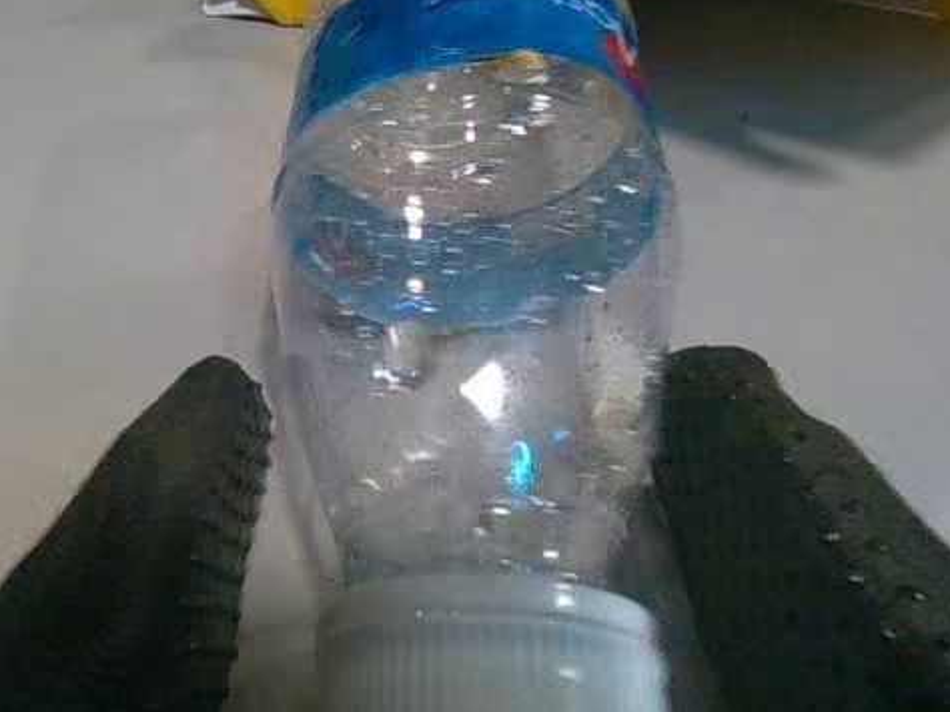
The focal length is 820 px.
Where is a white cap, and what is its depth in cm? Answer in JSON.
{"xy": [492, 690], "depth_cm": 6.4}
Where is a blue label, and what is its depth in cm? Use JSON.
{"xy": [469, 5], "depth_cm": 9.8}
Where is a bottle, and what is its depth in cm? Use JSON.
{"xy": [473, 205], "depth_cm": 9.0}
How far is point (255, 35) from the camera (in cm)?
21.6
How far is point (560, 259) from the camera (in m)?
0.088
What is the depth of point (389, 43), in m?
0.098
